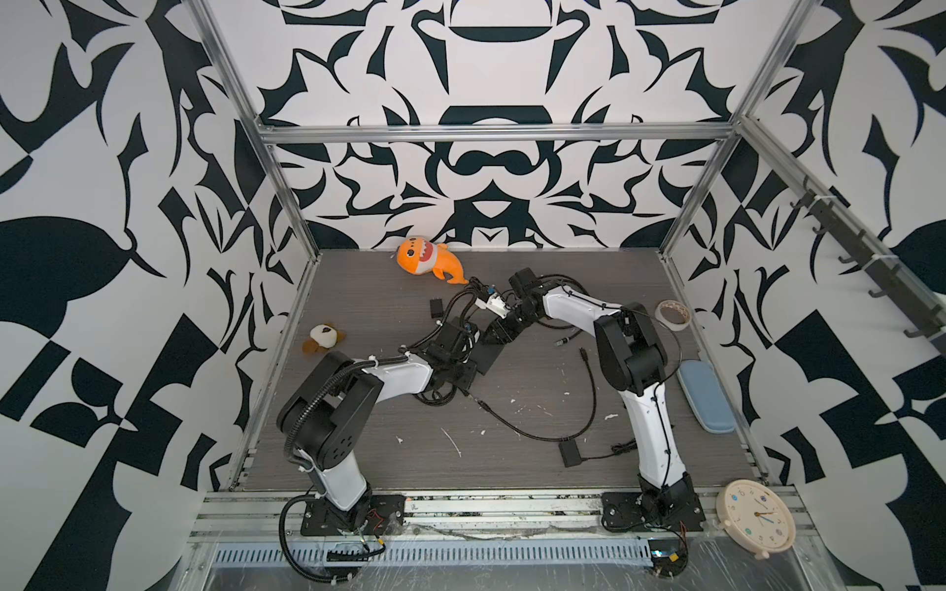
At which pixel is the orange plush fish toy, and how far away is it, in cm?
(418, 255), 110.6 cm
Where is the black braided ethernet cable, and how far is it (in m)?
(488, 410), 0.897 m
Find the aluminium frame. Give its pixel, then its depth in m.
(770, 493), 0.753 m
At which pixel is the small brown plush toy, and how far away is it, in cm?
(323, 336), 99.7 cm
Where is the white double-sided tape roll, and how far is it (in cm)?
(674, 315), 107.8 cm
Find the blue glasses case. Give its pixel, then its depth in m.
(707, 397), 0.899 m
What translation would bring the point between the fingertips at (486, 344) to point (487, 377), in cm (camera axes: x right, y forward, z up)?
0.1, -4.3, -7.9
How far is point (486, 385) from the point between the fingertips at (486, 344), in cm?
11.5
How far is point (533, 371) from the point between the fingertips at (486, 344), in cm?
14.4
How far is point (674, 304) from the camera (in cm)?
109.2
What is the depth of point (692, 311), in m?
1.163
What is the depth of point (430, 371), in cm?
67.3
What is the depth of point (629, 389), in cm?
61.6
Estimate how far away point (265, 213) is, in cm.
104.8
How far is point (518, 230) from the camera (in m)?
1.241
